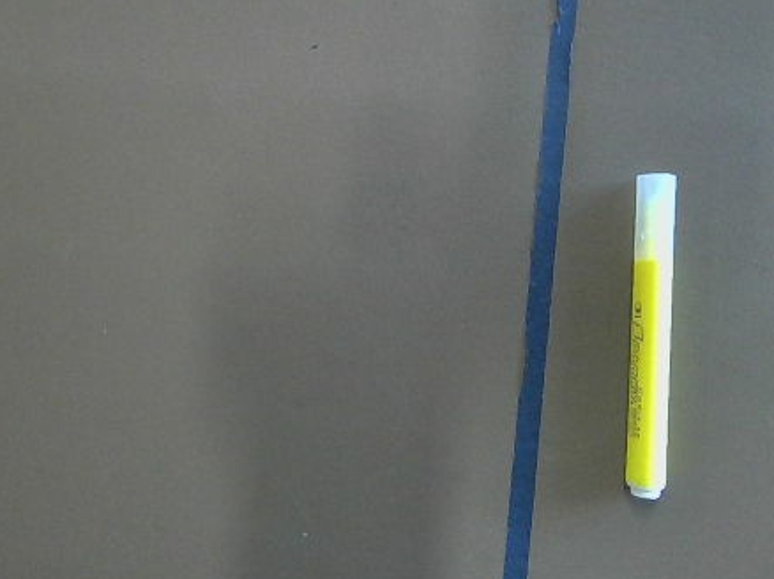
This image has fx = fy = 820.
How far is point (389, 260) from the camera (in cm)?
36.2
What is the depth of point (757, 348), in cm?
33.8
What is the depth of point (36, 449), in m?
0.385
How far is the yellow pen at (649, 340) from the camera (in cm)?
33.3
